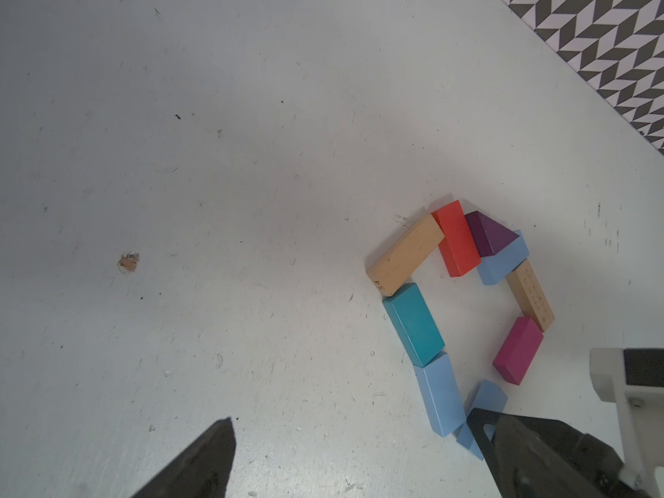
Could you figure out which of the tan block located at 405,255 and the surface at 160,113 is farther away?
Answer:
That would be the tan block located at 405,255.
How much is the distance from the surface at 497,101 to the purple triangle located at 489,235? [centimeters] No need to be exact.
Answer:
It's about 18 centimetres.
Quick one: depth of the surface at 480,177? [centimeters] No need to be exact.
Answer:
The surface at 480,177 sits about 30 centimetres away.
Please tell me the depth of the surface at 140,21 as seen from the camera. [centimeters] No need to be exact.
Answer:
19 centimetres or so.
